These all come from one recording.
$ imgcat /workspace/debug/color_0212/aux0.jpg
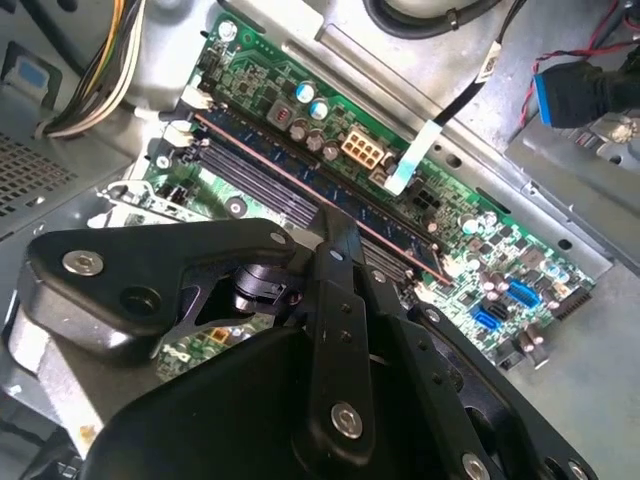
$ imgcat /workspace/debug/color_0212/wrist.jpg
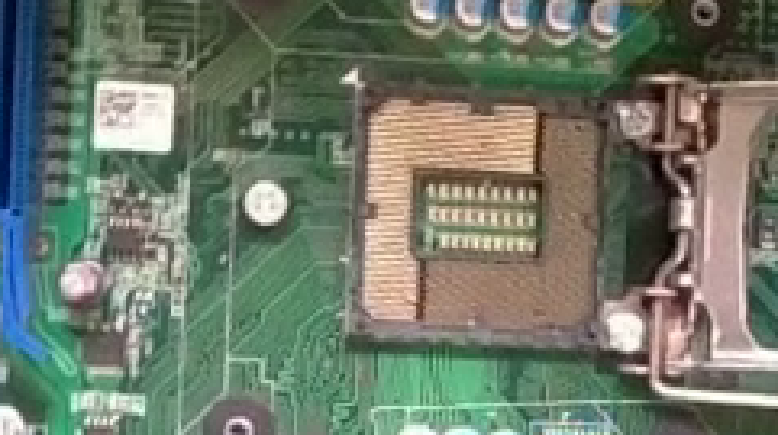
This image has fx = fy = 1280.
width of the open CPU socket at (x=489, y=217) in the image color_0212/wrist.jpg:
0.040 meters
